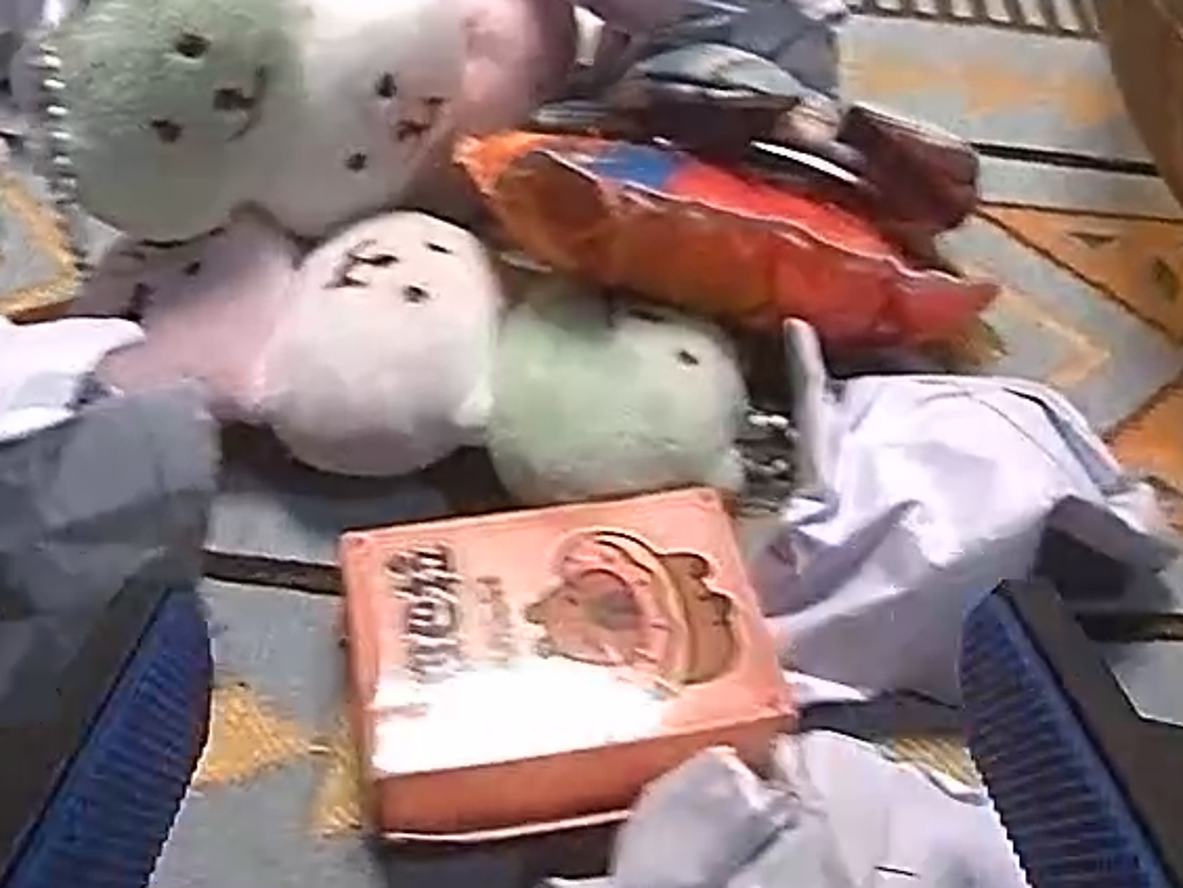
Tell me how wide the orange card box is. [millimetres] Format: JSON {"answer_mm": 55}
Tell me the distance from the viewpoint to the orange card box. [millimetres] Format: JSON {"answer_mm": 163}
